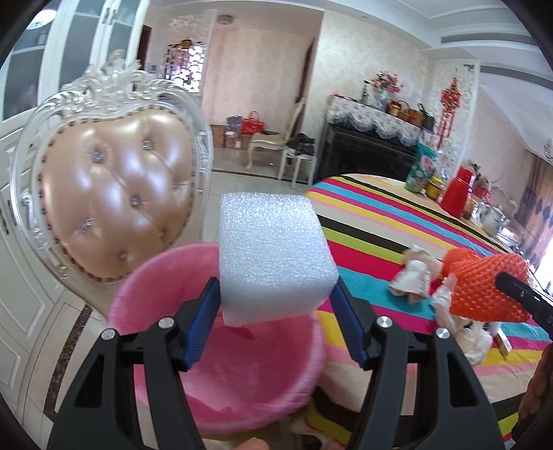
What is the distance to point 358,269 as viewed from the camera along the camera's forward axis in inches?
14.03

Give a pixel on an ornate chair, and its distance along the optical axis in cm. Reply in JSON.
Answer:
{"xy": [113, 204], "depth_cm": 33.9}

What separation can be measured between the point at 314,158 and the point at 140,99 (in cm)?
232.3

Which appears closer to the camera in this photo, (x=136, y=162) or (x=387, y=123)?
(x=136, y=162)

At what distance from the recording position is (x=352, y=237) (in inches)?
17.39

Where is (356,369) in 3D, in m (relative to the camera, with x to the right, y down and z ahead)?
(0.097, 0.169, 0.200)

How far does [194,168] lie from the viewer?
54.9 centimetres

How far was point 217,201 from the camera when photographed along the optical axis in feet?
6.76

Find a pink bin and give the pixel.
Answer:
(255, 377)

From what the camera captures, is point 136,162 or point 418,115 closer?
point 136,162

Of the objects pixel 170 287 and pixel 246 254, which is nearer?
pixel 246 254

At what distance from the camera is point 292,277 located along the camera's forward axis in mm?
102

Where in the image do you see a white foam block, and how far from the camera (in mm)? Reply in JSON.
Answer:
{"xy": [272, 249], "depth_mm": 109}

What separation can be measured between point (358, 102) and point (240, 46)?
102.25 inches

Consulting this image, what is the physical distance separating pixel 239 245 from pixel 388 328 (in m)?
0.08

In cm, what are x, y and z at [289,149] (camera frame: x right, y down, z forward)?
(17.3, -95.1, 245.3)

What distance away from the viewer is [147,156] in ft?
1.28

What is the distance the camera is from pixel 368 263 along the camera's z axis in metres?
0.37

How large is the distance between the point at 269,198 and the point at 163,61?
11.857 ft

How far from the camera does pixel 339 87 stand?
221.6 cm
